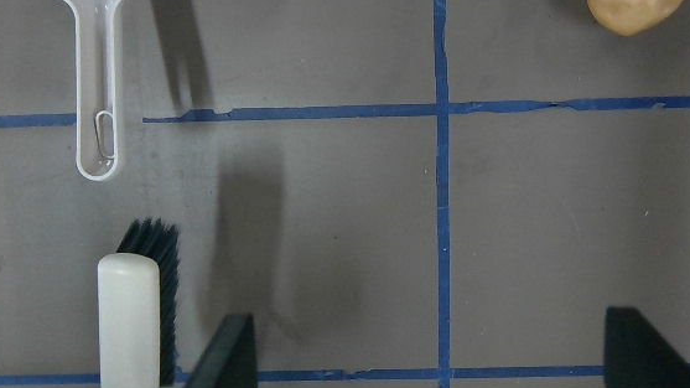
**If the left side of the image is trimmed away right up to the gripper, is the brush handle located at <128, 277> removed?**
yes

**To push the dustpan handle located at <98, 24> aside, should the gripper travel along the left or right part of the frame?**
left

